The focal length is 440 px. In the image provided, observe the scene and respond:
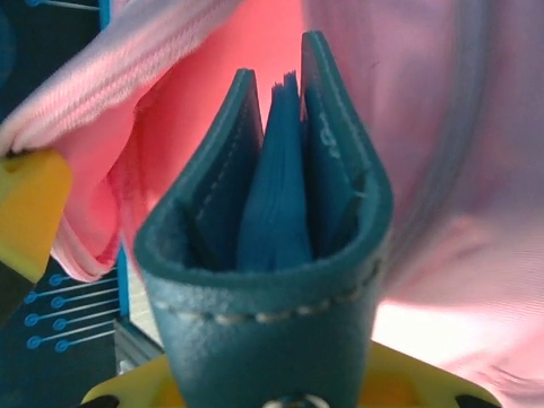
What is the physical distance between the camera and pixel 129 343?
728 mm

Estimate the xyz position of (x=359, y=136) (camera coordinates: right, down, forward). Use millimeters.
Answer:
(12, -10, 63)

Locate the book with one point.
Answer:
(277, 234)

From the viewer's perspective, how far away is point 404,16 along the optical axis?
17.9 cm

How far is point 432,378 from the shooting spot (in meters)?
0.069

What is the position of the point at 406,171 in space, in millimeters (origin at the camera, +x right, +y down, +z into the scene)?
(55, -14, 180)

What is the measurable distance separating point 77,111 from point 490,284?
5.94 inches

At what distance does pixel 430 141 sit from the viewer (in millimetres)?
173

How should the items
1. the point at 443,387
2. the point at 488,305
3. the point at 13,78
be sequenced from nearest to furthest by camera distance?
the point at 443,387, the point at 488,305, the point at 13,78

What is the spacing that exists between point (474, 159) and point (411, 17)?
2.53 inches

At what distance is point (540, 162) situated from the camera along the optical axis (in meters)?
0.146

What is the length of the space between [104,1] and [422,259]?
2.283 feet

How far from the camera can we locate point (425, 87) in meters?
0.174

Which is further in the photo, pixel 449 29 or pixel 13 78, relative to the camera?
pixel 13 78

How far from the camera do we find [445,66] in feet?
0.549

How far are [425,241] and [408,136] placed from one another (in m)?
0.043

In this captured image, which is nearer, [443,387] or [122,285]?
[443,387]

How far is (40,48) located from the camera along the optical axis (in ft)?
2.164
